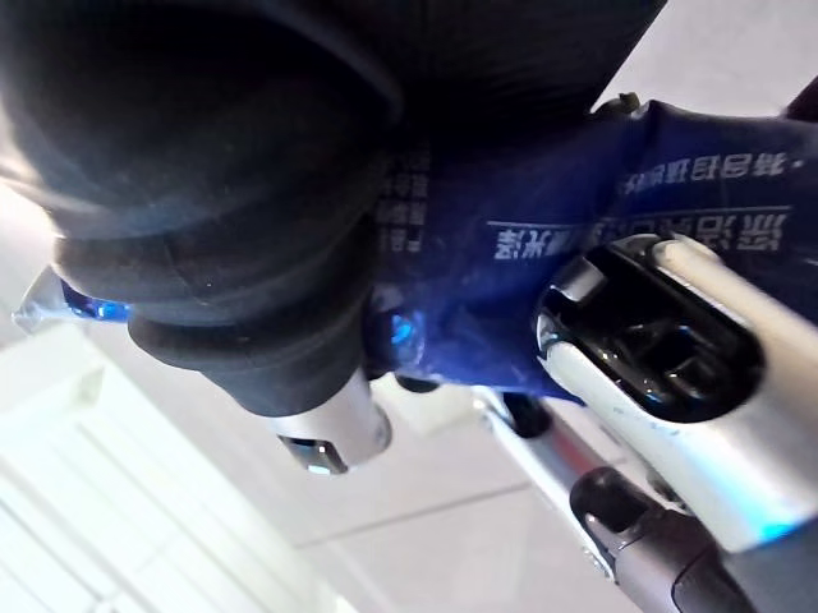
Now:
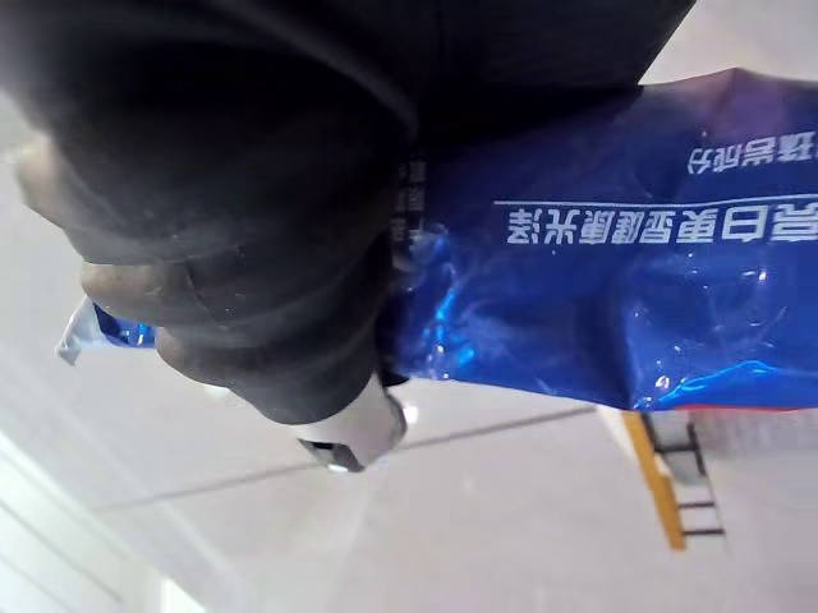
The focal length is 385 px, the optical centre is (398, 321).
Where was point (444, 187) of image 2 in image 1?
moved
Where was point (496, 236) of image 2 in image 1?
moved
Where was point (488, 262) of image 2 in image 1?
moved
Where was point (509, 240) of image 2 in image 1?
moved
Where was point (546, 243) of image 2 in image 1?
moved
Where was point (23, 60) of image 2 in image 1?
on the gripper
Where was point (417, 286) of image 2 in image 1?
moved
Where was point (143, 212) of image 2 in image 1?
on the gripper
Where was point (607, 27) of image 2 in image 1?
on the gripper
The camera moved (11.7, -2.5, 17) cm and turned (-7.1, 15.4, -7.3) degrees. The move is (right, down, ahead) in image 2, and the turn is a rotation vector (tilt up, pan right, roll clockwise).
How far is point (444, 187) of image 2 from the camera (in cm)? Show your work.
Match in image 1: it moved, so can't triangulate
Depth ~ 8.8 cm
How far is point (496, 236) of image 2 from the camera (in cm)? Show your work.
Match in image 1: it moved, so can't triangulate
Depth ~ 8.7 cm
